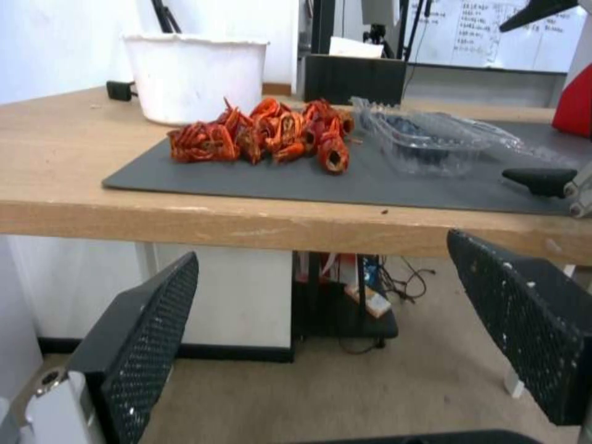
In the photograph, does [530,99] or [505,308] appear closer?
[505,308]

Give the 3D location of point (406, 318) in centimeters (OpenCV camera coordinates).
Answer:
(52.5, 32.8, 141.3)

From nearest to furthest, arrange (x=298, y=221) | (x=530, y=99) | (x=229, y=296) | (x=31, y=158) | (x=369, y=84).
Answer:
(x=298, y=221) → (x=31, y=158) → (x=369, y=84) → (x=229, y=296) → (x=530, y=99)

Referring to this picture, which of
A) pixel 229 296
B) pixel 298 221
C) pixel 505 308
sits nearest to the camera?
pixel 505 308

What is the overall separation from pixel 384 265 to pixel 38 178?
167.7 centimetres

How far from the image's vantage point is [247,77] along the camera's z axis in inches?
17.57

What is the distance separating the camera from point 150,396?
0.08m

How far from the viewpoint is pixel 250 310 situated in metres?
1.12

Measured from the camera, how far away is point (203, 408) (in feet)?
3.40

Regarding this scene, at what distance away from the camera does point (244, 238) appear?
9.05 inches

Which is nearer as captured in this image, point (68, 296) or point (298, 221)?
point (298, 221)

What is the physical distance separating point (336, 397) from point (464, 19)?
2606mm

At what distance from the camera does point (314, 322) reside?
125.8cm

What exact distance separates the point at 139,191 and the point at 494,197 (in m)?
0.31

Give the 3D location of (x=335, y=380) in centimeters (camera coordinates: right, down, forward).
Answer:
(15.2, 44.0, 114.2)

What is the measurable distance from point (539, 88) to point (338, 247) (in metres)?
3.74

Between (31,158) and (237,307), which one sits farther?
(237,307)

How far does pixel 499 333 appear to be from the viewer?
0.297ft

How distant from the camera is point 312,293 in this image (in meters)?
1.27

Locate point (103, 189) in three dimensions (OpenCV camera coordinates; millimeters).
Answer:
(-159, -23, 249)

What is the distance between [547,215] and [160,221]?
0.31 m

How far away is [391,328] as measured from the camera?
1.25m

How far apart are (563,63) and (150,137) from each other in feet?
11.67
